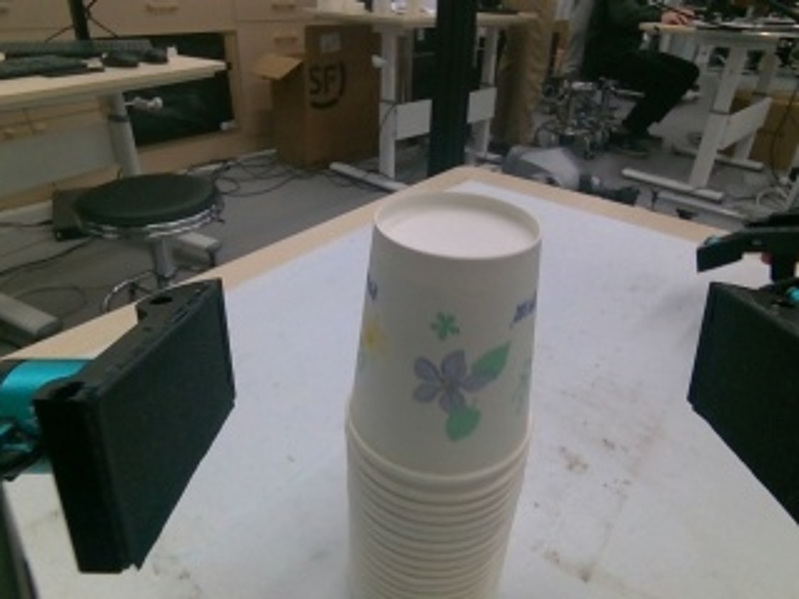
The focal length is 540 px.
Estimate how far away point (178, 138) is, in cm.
248.0
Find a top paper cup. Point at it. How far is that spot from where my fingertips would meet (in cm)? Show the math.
Where the fingertips would meet: at (458, 335), depth ~ 11.4 cm
Top paper cup: at (440, 398), depth ~ 16.9 cm
Ahead = object depth - fingertip depth = 16.9 - 11.4 = 5.5 cm
Right of the fingertips ~ -0.1 cm
Down from the fingertips ~ 2.3 cm
Distance = sqrt(ahead**2 + right**2 + down**2) = sqrt(5.5**2 + (-0.1)**2 + 2.3**2) = 6.0 cm
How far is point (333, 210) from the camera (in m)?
2.242
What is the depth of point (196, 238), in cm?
183.1
